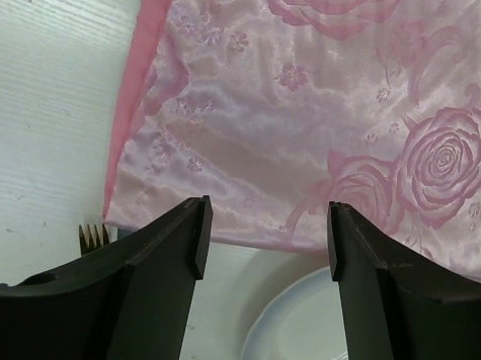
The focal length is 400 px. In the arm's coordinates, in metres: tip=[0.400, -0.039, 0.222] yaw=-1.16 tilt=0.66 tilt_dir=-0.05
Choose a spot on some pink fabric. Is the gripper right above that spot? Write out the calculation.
Pink fabric: at (402, 69)
Going straight down, the gripper lands at: (197, 117)
Gap right in the picture ≈ 0.194 m
Gap up in the picture ≈ 0.037 m
Picture right, in the arm's axes = (cos(yaw), sin(yaw)) = (cos(-1.16), sin(-1.16)) = (0.399, -0.917)
Picture up, in the arm's axes = (-sin(yaw), cos(yaw)) = (0.917, 0.399)
Move = gap right × picture right + gap up × picture up = 0.194 × (0.399, -0.917) + 0.037 × (0.917, 0.399) = (0.111, -0.163) m
Target = tip + move = (0.400, -0.039) + (0.111, -0.163) = (0.511, -0.202) m
Length of the move = √(0.111² + (-0.163)²) = 0.197 m
Lined up (within 0.02 m)? 0.197 ≥ 0.02, so no
